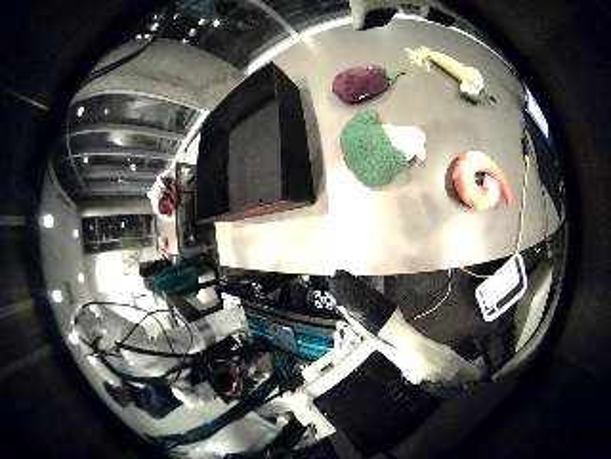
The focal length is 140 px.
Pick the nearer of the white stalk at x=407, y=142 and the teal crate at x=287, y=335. the white stalk
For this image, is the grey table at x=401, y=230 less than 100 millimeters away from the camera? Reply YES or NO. NO
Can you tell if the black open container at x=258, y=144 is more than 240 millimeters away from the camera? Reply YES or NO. YES
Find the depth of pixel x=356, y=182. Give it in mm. 299 millimeters
